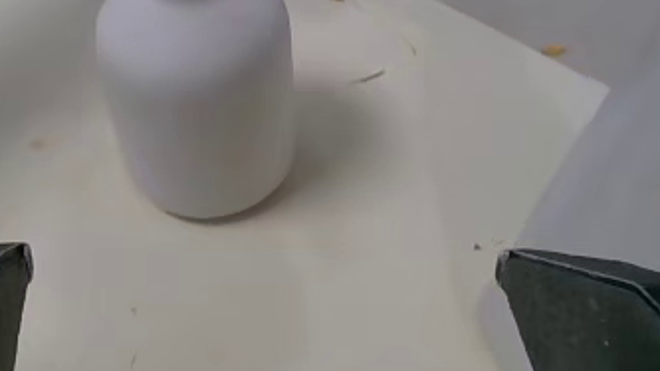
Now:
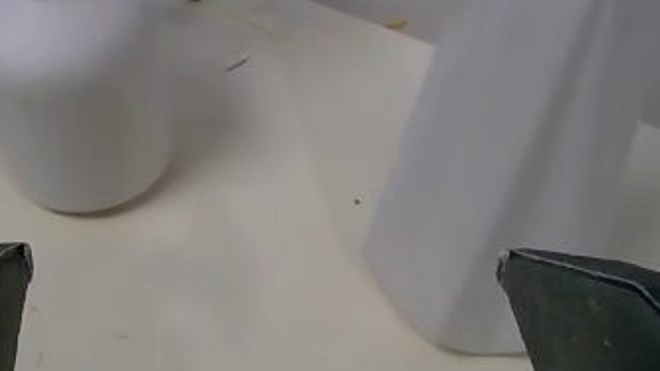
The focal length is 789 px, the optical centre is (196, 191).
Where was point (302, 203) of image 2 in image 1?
[420, 238]
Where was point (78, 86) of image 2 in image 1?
[202, 98]
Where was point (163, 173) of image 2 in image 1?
[280, 185]
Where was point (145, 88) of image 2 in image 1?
[271, 104]
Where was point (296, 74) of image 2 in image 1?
[435, 94]
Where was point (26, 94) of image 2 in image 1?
[149, 100]
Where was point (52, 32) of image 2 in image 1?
[182, 42]
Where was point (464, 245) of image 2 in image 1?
hidden
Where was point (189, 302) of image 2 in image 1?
[287, 328]
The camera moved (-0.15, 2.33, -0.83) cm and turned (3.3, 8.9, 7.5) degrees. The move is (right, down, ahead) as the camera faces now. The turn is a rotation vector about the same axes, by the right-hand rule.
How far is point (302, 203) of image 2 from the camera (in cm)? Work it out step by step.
Same point in image 1: (420, 238)
Lens distortion: small
Without the rotation = (420, 238) rotated by (-3.3, -8.9, -7.5) degrees = (300, 261)
Parallax in y = 261 − 203 = 58 px
Pixels from centre = 261 − 191 = 70 px
Depth = (focal length × move down − pixels from centre × move ahead) / parallax = (789 × 2.33 − 70 × (-0.83)) / 58 = (1838.37 − (-58.1)) / 58 = 1896.47 / 58 = 32.7 cm
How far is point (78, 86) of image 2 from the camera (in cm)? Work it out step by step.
Same point in image 1: (202, 98)
Lens distortion: small
Without the rotation = (202, 98) rotated by (-3.3, -8.9, -7.5) degrees = (70, 151)
Parallax in y = 151 − 86 = 65 px
Pixels from centre = 151 − 191 = -40 px
Depth = (focal length × move down − pixels from centre × move ahead) / parallax = (789 × 2.33 − (-40) × (-0.83)) / 65 = (1838.37 − 33.2) / 65 = 1805.17 / 65 = 27.8 cm
